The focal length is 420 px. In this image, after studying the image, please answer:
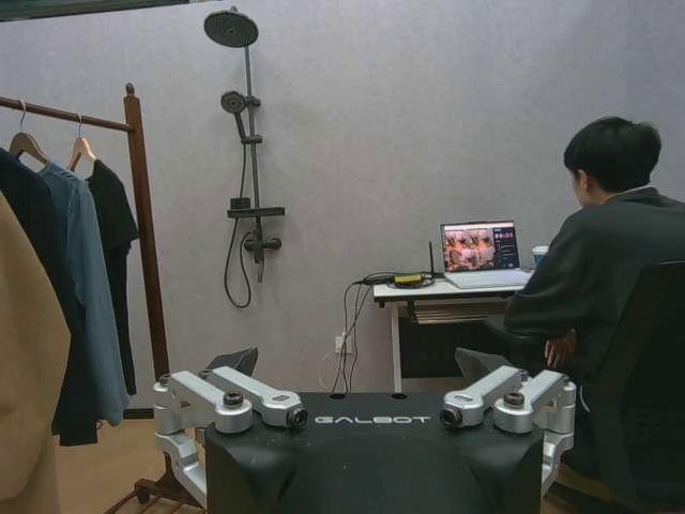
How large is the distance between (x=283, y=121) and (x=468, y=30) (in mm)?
977

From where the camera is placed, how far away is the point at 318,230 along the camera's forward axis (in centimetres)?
211.0

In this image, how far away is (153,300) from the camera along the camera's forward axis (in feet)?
4.532

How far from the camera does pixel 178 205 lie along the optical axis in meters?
2.156

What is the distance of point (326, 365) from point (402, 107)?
134.6 centimetres

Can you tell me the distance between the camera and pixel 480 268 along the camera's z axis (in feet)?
6.087

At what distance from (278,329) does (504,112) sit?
1.539 meters

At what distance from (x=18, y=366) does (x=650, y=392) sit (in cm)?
127.3

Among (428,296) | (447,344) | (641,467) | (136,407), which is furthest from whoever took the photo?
(136,407)

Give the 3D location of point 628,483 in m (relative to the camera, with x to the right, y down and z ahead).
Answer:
(0.611, 0.468, 0.869)

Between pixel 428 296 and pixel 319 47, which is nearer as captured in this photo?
pixel 428 296

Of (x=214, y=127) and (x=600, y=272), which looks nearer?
(x=600, y=272)

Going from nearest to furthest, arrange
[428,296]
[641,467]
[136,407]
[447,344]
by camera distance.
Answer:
[641,467] < [428,296] < [447,344] < [136,407]

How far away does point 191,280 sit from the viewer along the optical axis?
2188 millimetres

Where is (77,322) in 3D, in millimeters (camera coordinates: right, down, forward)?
(-561, 135, 897)

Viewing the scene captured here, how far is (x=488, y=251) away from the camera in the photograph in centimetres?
186.3

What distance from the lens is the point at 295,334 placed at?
2170mm

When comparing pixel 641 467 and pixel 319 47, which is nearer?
pixel 641 467

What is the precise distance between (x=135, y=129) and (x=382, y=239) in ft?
3.903

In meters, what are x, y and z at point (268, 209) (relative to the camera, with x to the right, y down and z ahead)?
(-0.331, -0.243, 2.001)

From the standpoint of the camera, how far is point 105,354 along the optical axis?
3.229ft

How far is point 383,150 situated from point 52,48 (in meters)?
1.788

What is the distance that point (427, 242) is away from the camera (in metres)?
2.069
